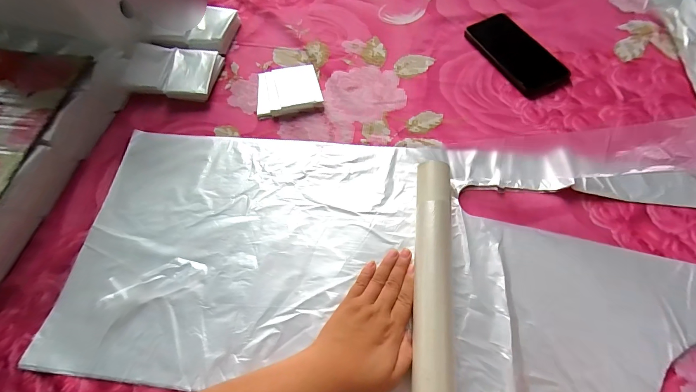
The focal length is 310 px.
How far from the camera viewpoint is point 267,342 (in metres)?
0.324

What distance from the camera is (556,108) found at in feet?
1.424

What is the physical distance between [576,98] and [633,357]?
32.6 cm

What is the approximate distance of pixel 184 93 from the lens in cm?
47.5

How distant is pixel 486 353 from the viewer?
30.8 cm

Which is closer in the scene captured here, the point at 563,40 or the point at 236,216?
the point at 236,216

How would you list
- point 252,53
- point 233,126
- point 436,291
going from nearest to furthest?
point 436,291 → point 233,126 → point 252,53

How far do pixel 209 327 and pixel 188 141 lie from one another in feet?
0.821

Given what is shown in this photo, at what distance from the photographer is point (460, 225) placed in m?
0.368

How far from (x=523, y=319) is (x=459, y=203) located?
5.52 inches

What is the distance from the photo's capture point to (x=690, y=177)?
1.204ft

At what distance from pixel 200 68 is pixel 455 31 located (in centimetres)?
40.9

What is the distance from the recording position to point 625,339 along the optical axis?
1.008 feet

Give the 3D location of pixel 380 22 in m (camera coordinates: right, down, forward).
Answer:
(0.056, -0.297, 0.541)

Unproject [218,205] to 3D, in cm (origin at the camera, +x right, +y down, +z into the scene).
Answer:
(-16.4, 1.3, 40.0)

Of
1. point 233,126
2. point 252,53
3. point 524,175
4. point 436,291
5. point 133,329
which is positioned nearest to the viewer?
point 436,291

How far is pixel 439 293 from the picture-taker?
309mm

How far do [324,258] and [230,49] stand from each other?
39.2 centimetres

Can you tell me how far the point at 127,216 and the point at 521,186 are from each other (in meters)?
0.494

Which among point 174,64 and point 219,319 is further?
point 174,64

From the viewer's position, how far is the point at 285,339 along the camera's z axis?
0.326 metres

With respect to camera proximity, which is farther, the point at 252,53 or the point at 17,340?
the point at 252,53

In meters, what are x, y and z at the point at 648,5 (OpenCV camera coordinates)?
(0.478, -0.303, 0.501)
